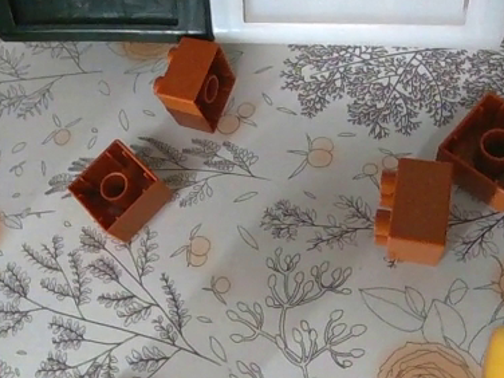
Prompt: Is the orange-brown square plastic brick at x=117, y=189 left or right of the fingertips from this viewpoint? Answer in JSON.
Response: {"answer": "left"}

Prompt: fingertips to the left of the floral cloth at x=266, y=350? Answer in JSON.
Response: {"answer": true}

Prompt: which direction does the orange lego at x=499, y=145 need to be dragged to reach the orange-brown square plastic brick at x=117, y=189, right or left? Answer in JSON.
Response: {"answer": "left"}

